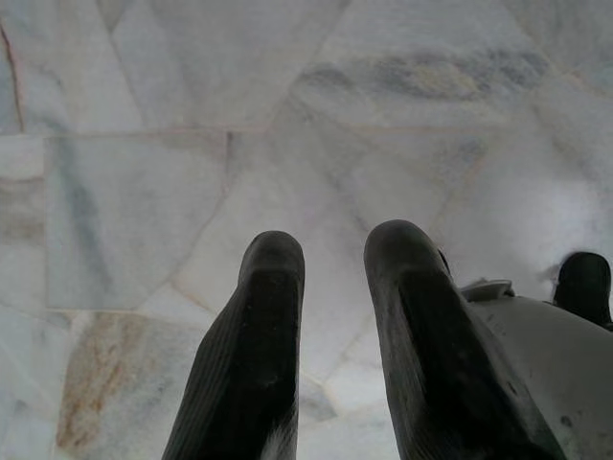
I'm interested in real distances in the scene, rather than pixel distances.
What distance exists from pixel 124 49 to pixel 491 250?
0.699 meters

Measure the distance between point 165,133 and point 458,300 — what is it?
671 mm

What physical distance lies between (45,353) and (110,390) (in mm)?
140

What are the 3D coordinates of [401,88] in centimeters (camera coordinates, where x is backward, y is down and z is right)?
(-61.5, -22.5, 14.3)

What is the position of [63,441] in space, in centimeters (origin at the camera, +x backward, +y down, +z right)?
(-70.2, 38.1, -44.9)

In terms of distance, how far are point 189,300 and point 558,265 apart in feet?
1.955

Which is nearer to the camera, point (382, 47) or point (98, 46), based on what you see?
point (382, 47)

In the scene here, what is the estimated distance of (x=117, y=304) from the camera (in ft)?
2.229

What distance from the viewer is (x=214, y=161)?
2.135ft

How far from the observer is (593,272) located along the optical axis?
1.915 ft

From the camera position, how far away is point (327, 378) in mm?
642

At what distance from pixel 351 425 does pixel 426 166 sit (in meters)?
0.439

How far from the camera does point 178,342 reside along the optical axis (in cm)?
66.7

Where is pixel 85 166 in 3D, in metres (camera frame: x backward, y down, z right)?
(-0.682, -0.114, -0.398)

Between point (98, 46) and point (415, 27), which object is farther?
point (98, 46)

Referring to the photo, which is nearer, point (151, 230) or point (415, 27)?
point (415, 27)

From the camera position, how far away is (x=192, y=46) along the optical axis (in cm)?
65.2

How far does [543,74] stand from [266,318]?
69.2cm

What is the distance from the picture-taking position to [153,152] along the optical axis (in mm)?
664

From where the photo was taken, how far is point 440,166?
61.2cm

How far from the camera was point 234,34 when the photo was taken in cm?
64.2
